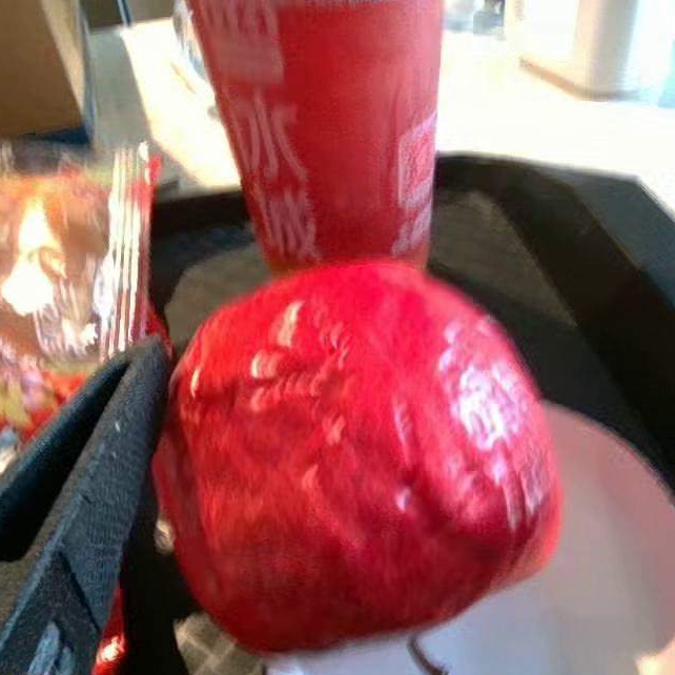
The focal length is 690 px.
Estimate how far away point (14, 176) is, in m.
0.205
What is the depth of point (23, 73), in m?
0.297
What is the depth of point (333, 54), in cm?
17.5
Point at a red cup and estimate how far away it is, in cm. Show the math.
Location: (330, 126)
Edges: (227, 136), (435, 136)
Size in the image = 435 − 227 = 208 px
Real size ≈ 6.2 cm
Depth = focal length × real size / size in the image = 690 × 6.2 / 208 = 20.6 cm
